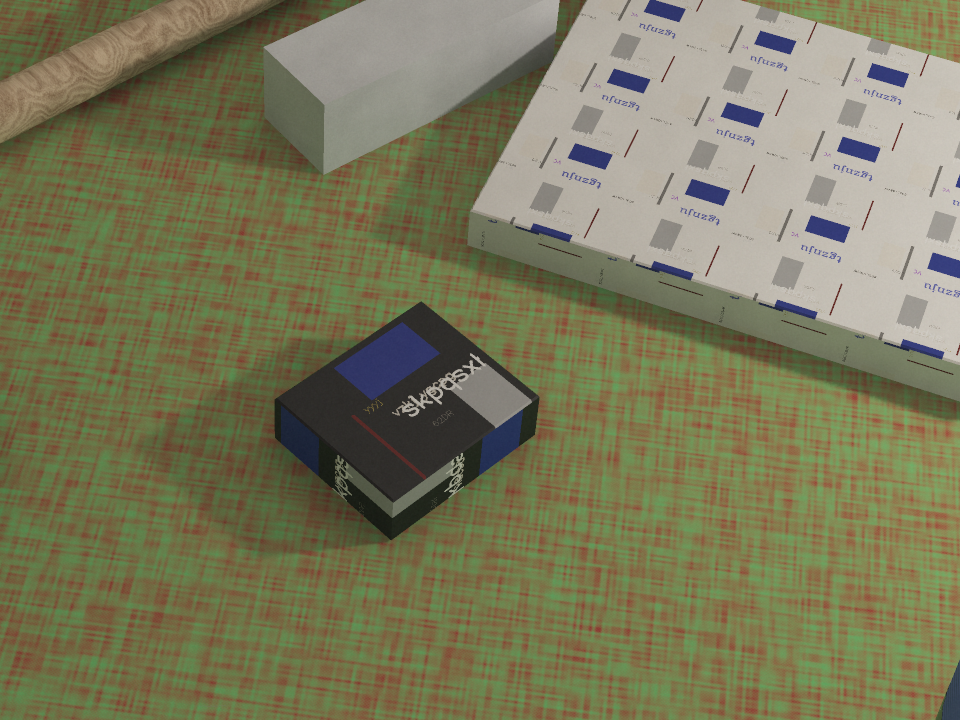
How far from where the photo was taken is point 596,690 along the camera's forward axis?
0.844 m

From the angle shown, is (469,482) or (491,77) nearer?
(469,482)

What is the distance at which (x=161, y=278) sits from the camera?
3.178 feet

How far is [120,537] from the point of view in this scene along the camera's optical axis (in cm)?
87.7

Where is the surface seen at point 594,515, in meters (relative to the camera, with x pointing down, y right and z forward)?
(0.062, 0.046, 0.899)

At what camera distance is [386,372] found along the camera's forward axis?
0.907 m

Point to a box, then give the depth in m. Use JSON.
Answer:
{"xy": [405, 419], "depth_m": 0.892}

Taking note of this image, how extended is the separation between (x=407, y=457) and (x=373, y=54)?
0.219 metres

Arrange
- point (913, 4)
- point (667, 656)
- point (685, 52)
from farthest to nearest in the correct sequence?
1. point (913, 4)
2. point (685, 52)
3. point (667, 656)

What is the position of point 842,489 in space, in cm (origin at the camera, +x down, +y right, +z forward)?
(5.3, 14.8, 91.5)

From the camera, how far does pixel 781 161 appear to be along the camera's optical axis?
3.305 ft

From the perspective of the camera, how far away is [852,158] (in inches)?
39.83

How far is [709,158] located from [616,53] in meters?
0.079

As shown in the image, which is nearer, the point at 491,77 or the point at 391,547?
the point at 391,547

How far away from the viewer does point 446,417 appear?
89.4 cm

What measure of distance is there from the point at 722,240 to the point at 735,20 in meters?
0.148

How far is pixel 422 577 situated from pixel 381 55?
0.260 metres

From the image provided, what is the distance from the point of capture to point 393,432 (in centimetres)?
88.7
